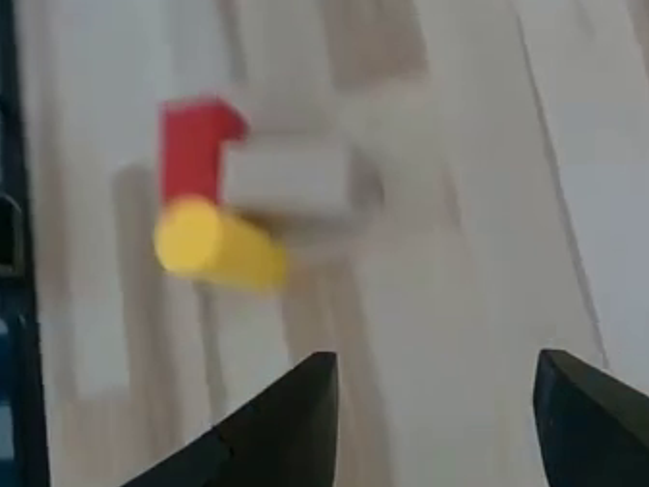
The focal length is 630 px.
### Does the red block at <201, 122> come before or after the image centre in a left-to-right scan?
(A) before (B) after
(A) before

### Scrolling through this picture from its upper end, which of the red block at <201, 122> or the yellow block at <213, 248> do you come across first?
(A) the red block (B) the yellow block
(A) the red block

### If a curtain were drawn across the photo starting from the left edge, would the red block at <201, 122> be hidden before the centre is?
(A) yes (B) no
(A) yes

